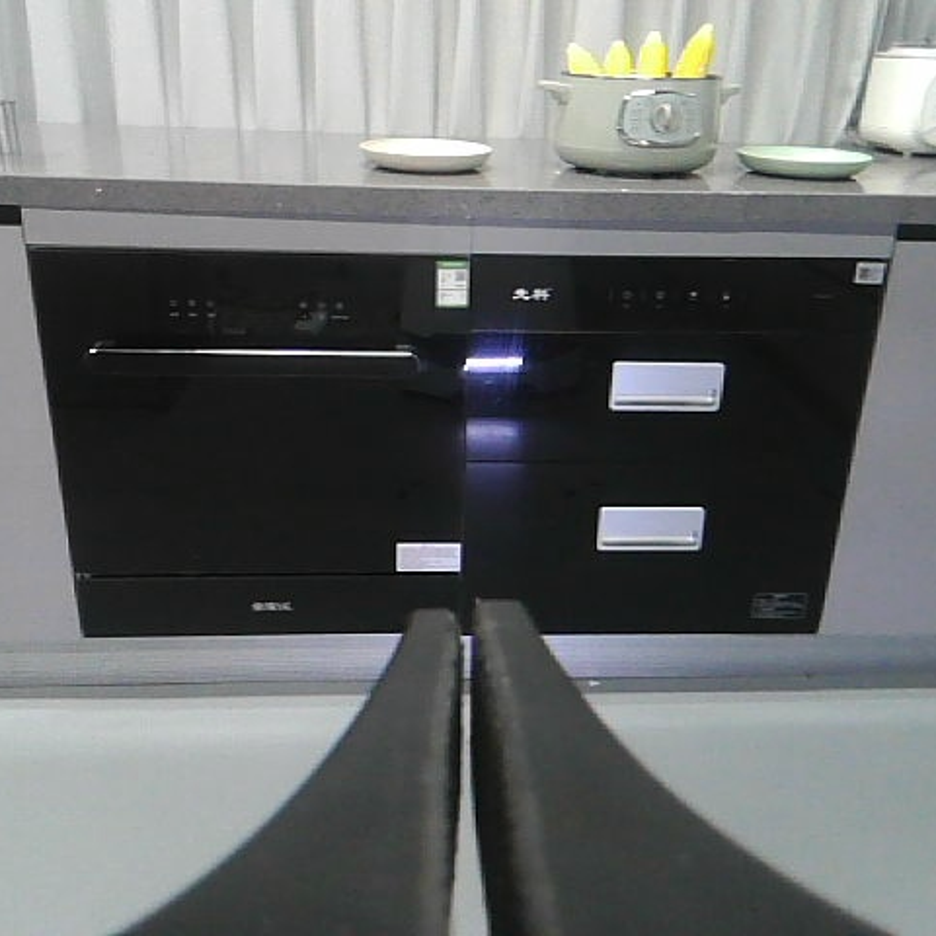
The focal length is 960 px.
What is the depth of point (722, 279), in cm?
136.1
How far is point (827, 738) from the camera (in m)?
1.526
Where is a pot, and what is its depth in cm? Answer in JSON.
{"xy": [623, 125], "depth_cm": 135.5}
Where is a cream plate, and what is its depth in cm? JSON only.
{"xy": [775, 160], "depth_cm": 142.7}
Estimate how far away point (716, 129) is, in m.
1.420
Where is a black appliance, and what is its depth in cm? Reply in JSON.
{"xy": [336, 443], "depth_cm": 141.4}
